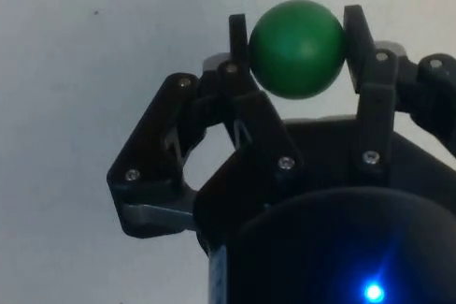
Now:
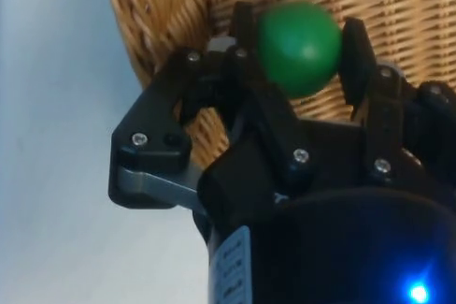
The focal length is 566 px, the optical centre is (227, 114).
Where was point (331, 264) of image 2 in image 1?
on the gripper
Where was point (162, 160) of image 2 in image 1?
moved
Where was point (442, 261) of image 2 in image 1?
on the gripper
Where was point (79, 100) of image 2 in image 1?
out of view
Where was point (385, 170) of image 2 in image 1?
moved
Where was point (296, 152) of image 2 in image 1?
moved
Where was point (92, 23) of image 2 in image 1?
out of view
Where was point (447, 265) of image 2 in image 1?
on the gripper
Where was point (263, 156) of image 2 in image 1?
moved
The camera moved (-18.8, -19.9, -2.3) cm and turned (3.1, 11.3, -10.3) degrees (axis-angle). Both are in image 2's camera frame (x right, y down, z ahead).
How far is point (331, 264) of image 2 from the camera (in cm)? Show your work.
Same point in image 1: it moves with the camera, so can't triangulate
Depth ~ 10.7 cm
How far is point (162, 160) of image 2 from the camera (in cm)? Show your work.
Same point in image 1: it moved, so can't triangulate
Depth ~ 15.4 cm
